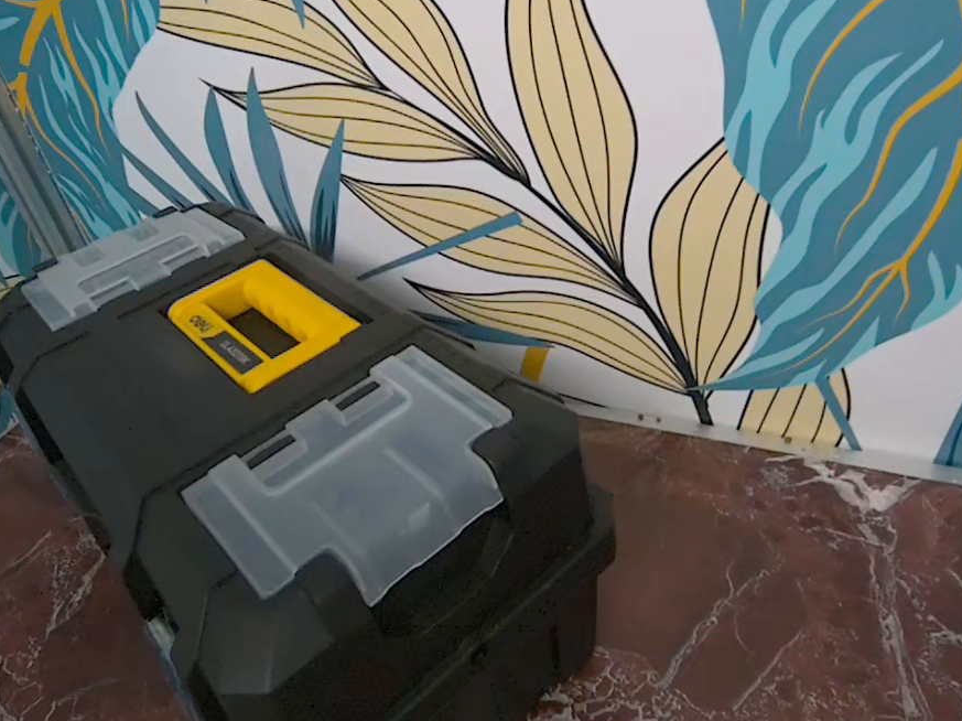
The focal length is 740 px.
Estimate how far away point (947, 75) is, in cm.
41.0
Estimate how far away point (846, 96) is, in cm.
43.5
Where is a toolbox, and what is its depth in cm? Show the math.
Position in the image: (345, 514)
Opposite edges: (137, 607), (527, 382)
Span in pixels = sqrt((527 - 137)^2 + (607 - 382)^2) = 450 px
True span ≈ 20.1 cm
Depth = focal length * true span / span in pixels = 740 * 20.1 / 450 = 33.1 cm
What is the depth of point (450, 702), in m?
0.33
